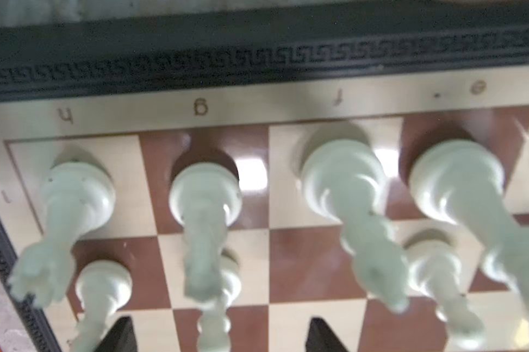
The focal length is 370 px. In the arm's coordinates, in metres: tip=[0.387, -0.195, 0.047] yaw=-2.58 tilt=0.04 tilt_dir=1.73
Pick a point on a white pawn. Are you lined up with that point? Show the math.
White pawn: at (214, 347)
Going straight down, the gripper lands at: (217, 283)
Gap right in the image ~ 0.000 m
Gap up in the image ~ 0.008 m, after correcting for the viewing angle (in raw pixels, the point is below the landing spot)
Image right, in the arm's axes = (cos(yaw), sin(yaw)) = (cos(-2.58), sin(-2.58)) = (-0.846, -0.533)
Image up, in the arm's axes = (-sin(yaw), cos(yaw)) = (0.533, -0.846)
Move = gap right * image right + gap up * image up = 0.000 * (-0.846, -0.533) + 0.008 * (0.533, -0.846) = (0.004, -0.007) m
New position = tip + move = (0.387, -0.195) + (0.004, -0.007) = (0.391, -0.202) m
Distance to move = sqrt(0.004**2 + (-0.007)**2) = 0.008 m
Lined up (within 0.02 m)? 0.008 < 0.02, so yes
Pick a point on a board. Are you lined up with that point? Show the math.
Board: at (135, 114)
Going straight down, the gripper lands at: (217, 283)
Gap right in the image ~ -0.018 m
Gap up in the image ~ 0.052 m
Image right, in the arm's axes = (cos(yaw), sin(yaw)) = (cos(-2.58), sin(-2.58)) = (-0.846, -0.533)
Image up, in the arm's axes = (-sin(yaw), cos(yaw)) = (0.533, -0.846)
Move = gap right * image right + gap up * image up = -0.018 * (-0.846, -0.533) + 0.052 * (0.533, -0.846) = (0.043, -0.034) m
New position = tip + move = (0.387, -0.195) + (0.043, -0.034) = (0.430, -0.229) m
Distance to move = sqrt(0.043**2 + (-0.034)**2) = 0.055 m
Lined up (within 0.02 m)? 0.055 >= 0.02, so no
